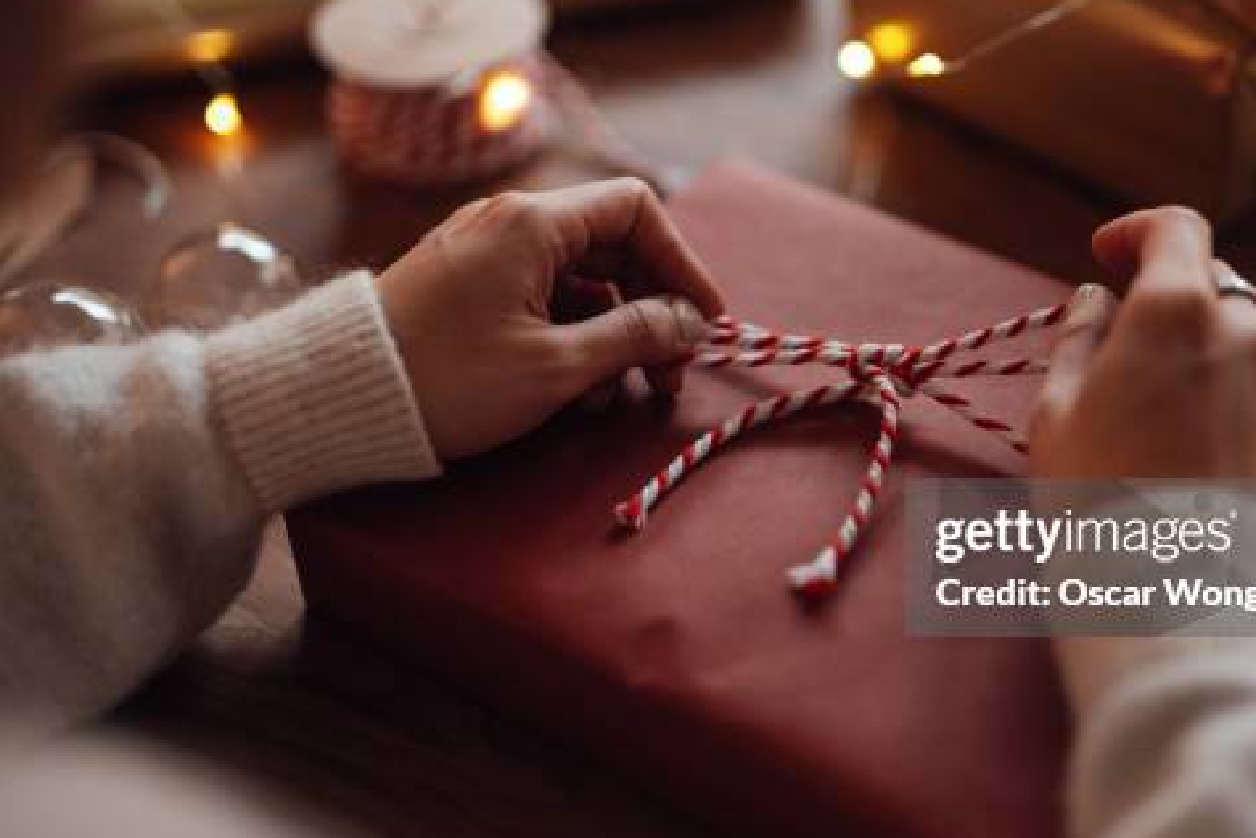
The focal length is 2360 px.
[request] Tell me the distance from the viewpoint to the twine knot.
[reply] Approx. 73.5 cm
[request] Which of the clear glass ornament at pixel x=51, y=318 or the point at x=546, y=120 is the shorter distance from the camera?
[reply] The clear glass ornament at pixel x=51, y=318
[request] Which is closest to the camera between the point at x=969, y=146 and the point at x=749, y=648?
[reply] The point at x=749, y=648
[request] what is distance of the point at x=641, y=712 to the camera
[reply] Approx. 66.8 cm
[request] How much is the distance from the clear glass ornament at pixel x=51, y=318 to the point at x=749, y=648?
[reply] Approx. 29.6 cm
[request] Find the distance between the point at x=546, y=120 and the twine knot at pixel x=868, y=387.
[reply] Approx. 26.2 cm
